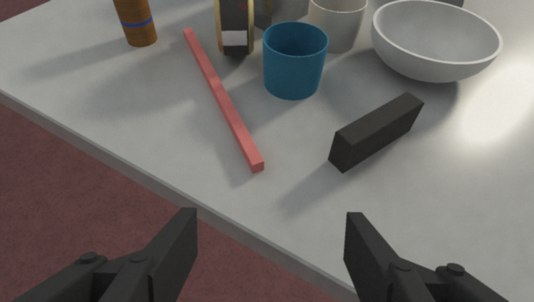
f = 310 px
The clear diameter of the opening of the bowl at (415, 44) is 11.4 centimeters.
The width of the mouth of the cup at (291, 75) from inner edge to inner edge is 5.6 centimeters.
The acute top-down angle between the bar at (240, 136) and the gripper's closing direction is 64°.
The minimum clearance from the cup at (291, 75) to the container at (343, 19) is 3.5 centimeters.
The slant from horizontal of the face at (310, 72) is 88°.
